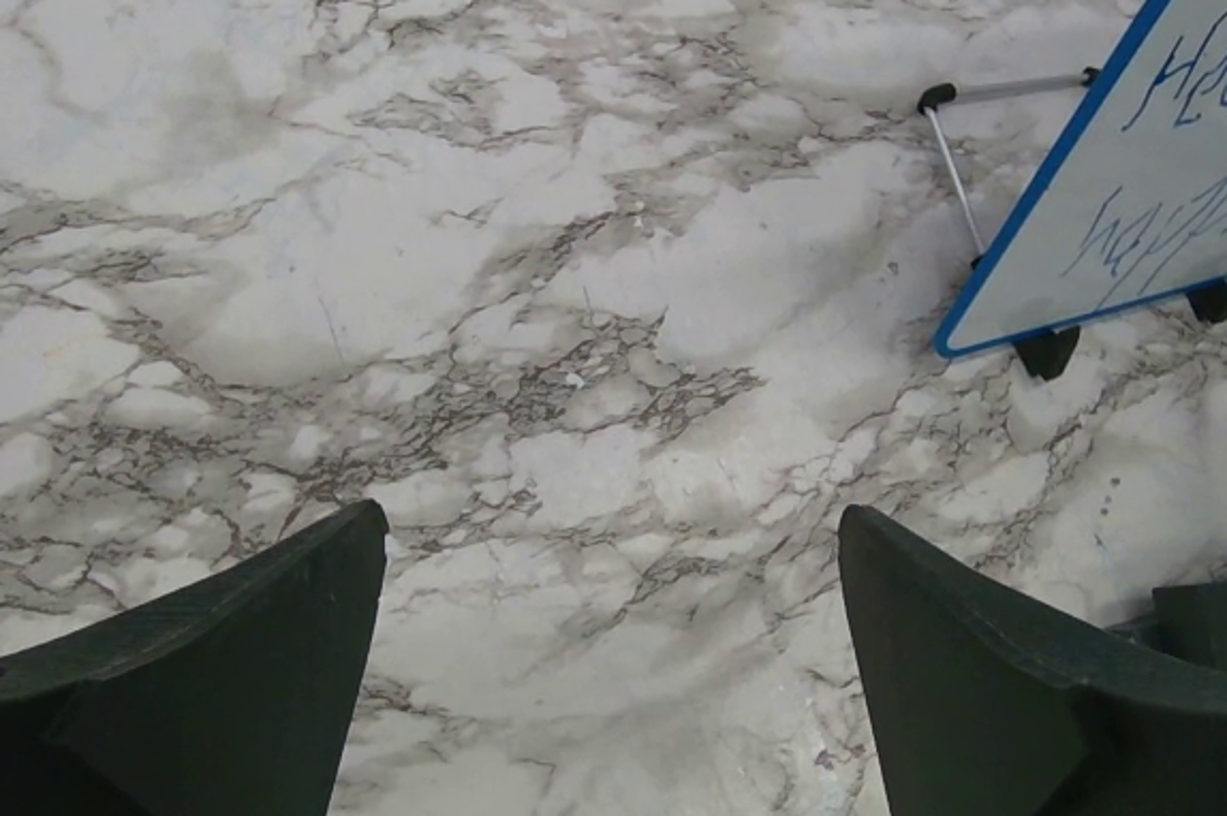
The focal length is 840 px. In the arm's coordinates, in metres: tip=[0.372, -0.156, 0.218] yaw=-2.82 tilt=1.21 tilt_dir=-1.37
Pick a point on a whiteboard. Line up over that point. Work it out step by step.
Whiteboard: at (1161, 195)
Where the gripper would land: (479, 617)
Offset right in the picture ≈ 0.274 m
Offset up in the picture ≈ 0.179 m
Picture right, in the arm's axes = (cos(yaw), sin(yaw)) = (cos(-2.82), sin(-2.82)) = (-0.949, -0.316)
Picture up, in the arm's axes = (-sin(yaw), cos(yaw)) = (0.316, -0.949)
Move = offset right × picture right + offset up × picture up = 0.274 × (-0.949, -0.316) + 0.179 × (0.316, -0.949) = (-0.203, -0.256) m
Goal = tip + move = (0.372, -0.156) + (-0.203, -0.256) = (0.169, -0.412) m
Length of the move = √((-0.203)² + (-0.256)²) = 0.327 m
Already lined up (within 0.02 m)? 0.327 ≥ 0.02, so no
